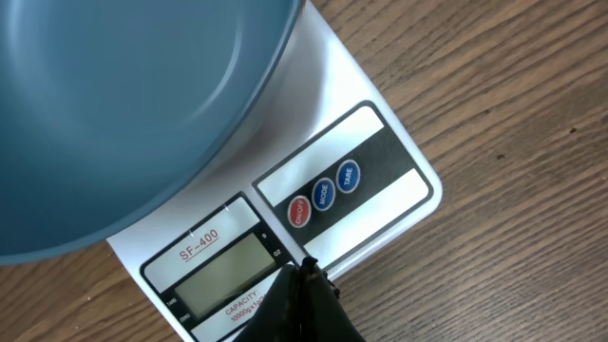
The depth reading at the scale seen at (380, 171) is 14.5 cm.
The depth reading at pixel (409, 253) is 16.1 cm.
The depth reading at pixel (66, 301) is 18.3 cm.
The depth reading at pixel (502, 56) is 15.5 cm.
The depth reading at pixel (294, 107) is 14.4 cm.
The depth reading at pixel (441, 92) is 15.9 cm.
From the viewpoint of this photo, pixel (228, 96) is 12.8 cm away.
